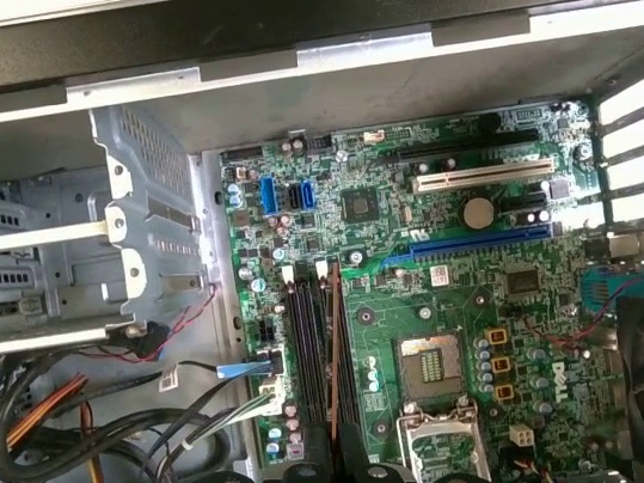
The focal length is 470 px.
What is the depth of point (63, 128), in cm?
22.4
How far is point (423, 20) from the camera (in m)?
0.148
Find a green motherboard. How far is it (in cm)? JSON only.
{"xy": [453, 220], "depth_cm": 30.5}
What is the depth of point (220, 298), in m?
0.318
